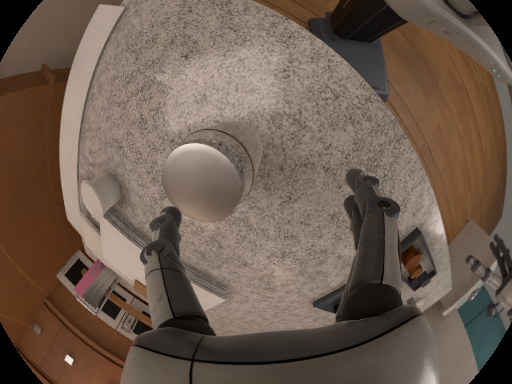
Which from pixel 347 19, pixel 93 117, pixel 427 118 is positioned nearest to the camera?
pixel 93 117

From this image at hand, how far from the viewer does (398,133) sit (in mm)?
242

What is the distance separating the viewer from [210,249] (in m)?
0.426

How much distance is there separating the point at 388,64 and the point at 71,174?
1.962m

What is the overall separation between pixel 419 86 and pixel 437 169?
853 millimetres

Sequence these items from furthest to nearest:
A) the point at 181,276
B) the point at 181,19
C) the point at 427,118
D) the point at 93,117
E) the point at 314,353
the point at 427,118 → the point at 93,117 → the point at 181,19 → the point at 181,276 → the point at 314,353

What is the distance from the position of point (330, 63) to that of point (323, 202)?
0.261 m

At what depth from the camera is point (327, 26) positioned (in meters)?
0.584

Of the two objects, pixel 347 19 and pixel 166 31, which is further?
pixel 347 19

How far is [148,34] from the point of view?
0.650 ft

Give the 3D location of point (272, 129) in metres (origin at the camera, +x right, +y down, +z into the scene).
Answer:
(0.028, -0.105, 0.278)

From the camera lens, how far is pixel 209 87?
9.97 inches

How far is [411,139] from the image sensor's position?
3.283 feet

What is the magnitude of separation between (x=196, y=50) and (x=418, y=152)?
1760mm

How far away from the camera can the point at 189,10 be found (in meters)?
0.177

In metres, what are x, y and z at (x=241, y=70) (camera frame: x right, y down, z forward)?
(-0.024, -0.200, 0.236)

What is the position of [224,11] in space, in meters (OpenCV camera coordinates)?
(-0.055, -0.317, 0.180)

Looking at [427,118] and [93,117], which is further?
[427,118]

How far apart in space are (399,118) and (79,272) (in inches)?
147.23

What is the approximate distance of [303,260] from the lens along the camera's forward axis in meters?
0.408

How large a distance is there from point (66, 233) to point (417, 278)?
280.6 cm

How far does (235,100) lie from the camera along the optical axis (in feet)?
0.856
